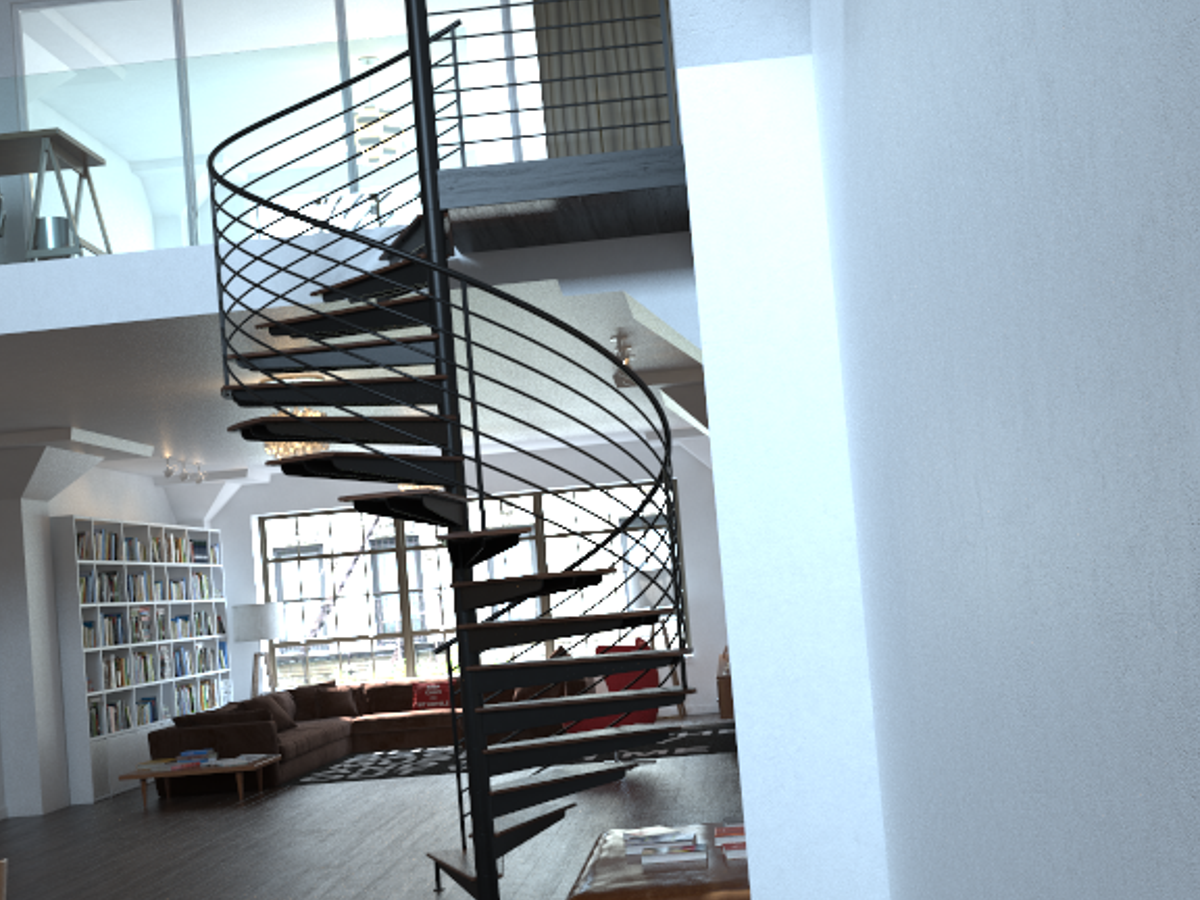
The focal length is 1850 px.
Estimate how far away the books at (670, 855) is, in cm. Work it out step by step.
Endpoints: (640, 854), (708, 851)
Real size ≈ 23.7 cm
Apparent size = √((708 - 640)² + (854 - 851)²) = 68 px
Depth = focal length × real size / apparent size = 1850 × 23.7 / 68 = 644.8 cm
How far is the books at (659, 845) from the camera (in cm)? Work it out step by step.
Endpoints: (624, 846), (701, 842)
Real size ≈ 27.5 cm
Apparent size = √((701 - 624)² + (846 - 842)²) = 77 px
Depth = focal length × real size / apparent size = 1850 × 27.5 / 77 = 660.7 cm
